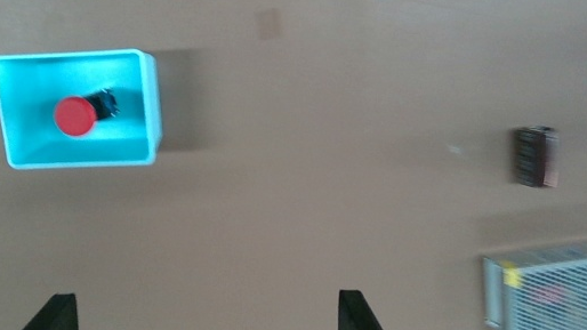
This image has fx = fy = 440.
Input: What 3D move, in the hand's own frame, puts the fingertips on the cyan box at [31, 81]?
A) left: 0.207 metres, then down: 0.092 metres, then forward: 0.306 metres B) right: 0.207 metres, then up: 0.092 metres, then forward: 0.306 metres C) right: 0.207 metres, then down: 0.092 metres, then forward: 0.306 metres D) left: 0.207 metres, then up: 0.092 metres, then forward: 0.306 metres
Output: D)
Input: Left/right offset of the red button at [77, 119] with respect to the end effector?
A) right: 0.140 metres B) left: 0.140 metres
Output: B)
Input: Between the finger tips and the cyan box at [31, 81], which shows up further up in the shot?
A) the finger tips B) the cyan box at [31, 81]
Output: B)
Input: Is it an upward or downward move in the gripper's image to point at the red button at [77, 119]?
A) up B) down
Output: A)
